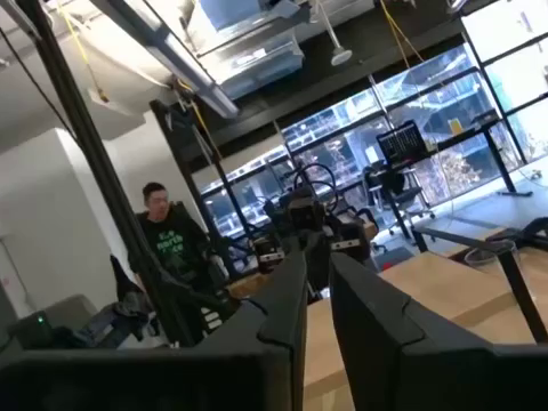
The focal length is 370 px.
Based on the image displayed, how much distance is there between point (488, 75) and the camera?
4.054 metres

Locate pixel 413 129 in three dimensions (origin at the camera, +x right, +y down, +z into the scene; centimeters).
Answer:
(157.0, -85.1, 411.1)

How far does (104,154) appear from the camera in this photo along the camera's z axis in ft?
2.684

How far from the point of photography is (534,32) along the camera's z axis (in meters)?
3.900

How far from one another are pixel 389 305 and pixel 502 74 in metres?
4.920

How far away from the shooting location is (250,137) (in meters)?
4.605

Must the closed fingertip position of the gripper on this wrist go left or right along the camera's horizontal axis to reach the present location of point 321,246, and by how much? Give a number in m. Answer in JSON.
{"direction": "right", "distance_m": 0.061}

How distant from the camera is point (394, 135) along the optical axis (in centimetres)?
414.9

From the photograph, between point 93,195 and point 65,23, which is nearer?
point 65,23

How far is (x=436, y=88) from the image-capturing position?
4270 mm

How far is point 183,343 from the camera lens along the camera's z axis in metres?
0.792

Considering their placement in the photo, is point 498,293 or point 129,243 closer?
point 498,293

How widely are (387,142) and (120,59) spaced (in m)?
2.817

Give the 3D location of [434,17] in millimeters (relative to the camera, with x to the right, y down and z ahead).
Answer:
(1843, -2157, 4172)

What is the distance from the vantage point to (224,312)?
2.550ft

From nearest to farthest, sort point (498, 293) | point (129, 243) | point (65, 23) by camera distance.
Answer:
point (498, 293) → point (129, 243) → point (65, 23)

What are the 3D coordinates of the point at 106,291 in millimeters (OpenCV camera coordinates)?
(-1590, 822, 3611)

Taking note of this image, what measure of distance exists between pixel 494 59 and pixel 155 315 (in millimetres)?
4603

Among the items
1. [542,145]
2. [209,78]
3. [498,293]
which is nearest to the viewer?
[498,293]

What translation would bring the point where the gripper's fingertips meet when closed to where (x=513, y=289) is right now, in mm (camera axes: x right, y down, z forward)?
(167, 46, 165)

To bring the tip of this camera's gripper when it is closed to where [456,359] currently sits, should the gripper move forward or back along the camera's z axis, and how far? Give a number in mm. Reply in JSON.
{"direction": "back", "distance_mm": 62}

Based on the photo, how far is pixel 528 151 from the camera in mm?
3970

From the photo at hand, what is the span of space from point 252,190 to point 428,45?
104.12 inches

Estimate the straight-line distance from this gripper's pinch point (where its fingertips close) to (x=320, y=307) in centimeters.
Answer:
35.1

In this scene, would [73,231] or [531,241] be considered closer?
[531,241]

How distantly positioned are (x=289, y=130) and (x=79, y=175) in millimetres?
2325

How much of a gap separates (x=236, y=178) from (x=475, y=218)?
2.767 metres
